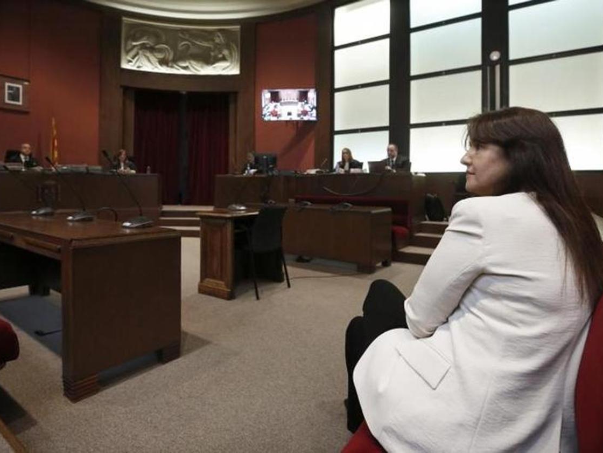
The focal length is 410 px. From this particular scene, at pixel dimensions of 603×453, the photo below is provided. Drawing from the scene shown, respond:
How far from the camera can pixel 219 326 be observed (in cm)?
272

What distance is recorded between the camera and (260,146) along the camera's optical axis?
881cm

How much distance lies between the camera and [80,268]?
5.66 feet

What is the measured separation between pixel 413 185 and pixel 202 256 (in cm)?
309

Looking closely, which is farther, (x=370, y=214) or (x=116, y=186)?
(x=116, y=186)

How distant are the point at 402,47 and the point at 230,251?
5752 millimetres

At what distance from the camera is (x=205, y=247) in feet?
11.4

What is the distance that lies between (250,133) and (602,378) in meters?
8.66

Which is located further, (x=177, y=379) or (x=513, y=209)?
(x=177, y=379)

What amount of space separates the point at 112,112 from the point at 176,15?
253 cm

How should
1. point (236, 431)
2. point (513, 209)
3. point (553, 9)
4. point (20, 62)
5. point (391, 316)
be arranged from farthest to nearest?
point (20, 62) > point (553, 9) > point (236, 431) > point (391, 316) > point (513, 209)

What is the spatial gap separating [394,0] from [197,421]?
7785 millimetres

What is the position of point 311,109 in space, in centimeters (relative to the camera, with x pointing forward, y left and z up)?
(812, -21, 232)

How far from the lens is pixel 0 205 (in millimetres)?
5429

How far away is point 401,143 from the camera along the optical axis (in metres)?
7.34

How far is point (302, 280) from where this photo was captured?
13.4ft

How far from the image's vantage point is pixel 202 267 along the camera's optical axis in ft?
11.6

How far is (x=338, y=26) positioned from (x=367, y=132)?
2.21 metres

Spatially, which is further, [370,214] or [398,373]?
[370,214]

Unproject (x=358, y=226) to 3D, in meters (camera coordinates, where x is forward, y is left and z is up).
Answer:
(4.35, -0.60, 0.00)

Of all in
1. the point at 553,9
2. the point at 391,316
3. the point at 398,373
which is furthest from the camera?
the point at 553,9

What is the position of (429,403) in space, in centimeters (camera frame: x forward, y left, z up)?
(81, -25, -35)

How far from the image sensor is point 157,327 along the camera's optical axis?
206 centimetres
